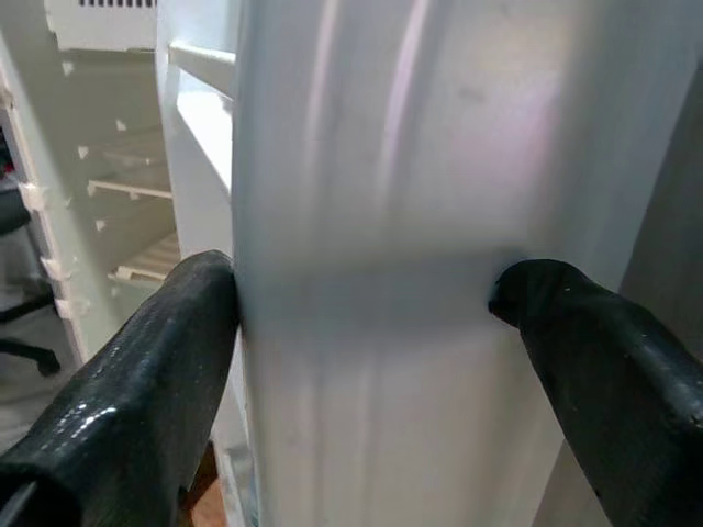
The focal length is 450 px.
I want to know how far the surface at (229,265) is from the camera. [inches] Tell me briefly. The surface at (229,265) lies at roughly 3.7 in from the camera.
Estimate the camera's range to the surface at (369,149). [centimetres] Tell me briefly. The surface at (369,149) lies at roughly 7.8 cm from the camera.
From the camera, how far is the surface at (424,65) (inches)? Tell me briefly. The estimated depth of the surface at (424,65) from the camera is 2.9 in.
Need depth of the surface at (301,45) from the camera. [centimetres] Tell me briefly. From the lens, the surface at (301,45) is about 7.0 cm away.
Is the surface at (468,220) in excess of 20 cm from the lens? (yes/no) no
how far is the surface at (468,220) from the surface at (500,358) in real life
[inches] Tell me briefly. The Euclidean distance from the surface at (500,358) to the surface at (468,220) measures 1.6 in.
